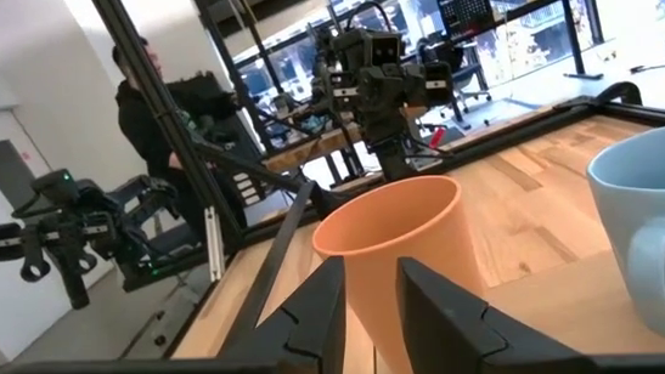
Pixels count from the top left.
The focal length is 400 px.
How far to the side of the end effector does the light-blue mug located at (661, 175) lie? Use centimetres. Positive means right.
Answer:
18.1
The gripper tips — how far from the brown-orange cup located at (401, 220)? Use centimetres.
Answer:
14.5
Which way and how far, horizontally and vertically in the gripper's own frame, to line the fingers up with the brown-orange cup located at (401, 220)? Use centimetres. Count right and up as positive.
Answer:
[2.7, -4.2]
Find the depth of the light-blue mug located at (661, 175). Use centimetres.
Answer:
23.5
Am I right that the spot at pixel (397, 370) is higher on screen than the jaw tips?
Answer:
no
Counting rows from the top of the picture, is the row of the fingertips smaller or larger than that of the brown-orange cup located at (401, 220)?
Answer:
larger
